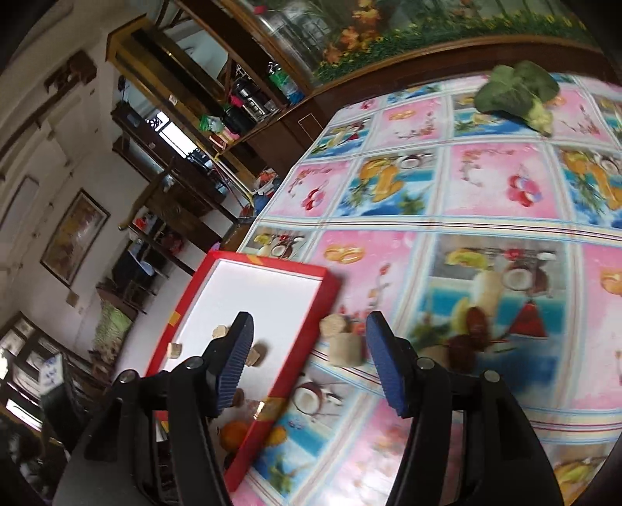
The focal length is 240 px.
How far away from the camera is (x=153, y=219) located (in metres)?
3.247

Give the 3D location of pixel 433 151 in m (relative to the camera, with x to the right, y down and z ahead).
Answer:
(0.164, -0.138, 0.262)

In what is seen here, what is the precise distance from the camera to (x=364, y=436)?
0.134 metres

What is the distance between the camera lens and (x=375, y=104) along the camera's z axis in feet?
1.390

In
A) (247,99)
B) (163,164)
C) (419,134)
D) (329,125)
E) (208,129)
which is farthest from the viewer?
(163,164)

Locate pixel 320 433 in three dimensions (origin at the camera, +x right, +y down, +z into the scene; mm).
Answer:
(10, 141, 154)

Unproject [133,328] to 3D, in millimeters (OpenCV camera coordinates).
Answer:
(-3072, 1258, 3246)

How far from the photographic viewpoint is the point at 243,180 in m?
2.164

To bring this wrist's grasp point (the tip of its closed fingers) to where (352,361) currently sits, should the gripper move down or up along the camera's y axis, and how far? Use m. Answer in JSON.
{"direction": "down", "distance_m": 0.043}

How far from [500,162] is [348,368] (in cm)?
26.5

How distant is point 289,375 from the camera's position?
0.188 meters

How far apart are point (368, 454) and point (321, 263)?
0.661 ft

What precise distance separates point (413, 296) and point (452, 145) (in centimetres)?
21.5

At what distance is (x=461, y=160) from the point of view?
22.4 cm

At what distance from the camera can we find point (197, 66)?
1484 millimetres

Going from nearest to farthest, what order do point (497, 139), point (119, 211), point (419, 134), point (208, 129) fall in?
1. point (497, 139)
2. point (419, 134)
3. point (208, 129)
4. point (119, 211)

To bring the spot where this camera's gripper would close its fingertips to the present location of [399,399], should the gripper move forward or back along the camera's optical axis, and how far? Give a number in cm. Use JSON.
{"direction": "back", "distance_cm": 6.1}

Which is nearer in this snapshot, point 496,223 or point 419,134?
point 496,223

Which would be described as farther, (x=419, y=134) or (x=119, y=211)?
(x=119, y=211)

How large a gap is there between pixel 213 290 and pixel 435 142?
1.313ft

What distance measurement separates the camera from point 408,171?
0.271 meters

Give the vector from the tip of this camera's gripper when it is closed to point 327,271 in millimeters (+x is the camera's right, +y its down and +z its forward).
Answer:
(16, -24, 85)

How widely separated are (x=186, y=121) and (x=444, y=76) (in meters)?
2.023

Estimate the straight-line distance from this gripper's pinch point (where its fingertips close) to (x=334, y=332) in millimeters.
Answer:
73

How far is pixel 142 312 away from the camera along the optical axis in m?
3.148

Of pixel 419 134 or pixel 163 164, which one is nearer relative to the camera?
pixel 419 134

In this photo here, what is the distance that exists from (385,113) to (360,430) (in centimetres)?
48.5
